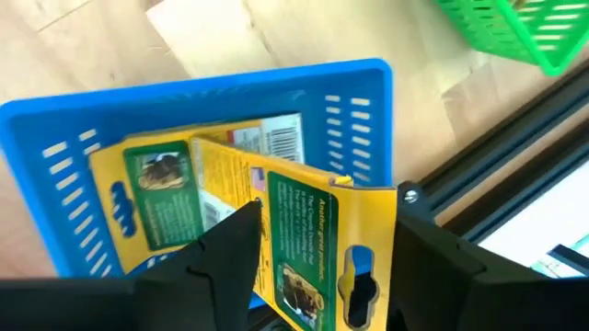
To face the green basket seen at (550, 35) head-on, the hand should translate 0.143 meters to the right and 0.066 meters up.
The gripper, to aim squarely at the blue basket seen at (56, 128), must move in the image up.
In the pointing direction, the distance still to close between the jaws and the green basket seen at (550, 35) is 0.099 meters.
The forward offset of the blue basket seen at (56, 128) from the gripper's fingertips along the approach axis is 0.020 meters.
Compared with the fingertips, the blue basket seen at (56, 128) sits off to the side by 0.105 meters to the left.
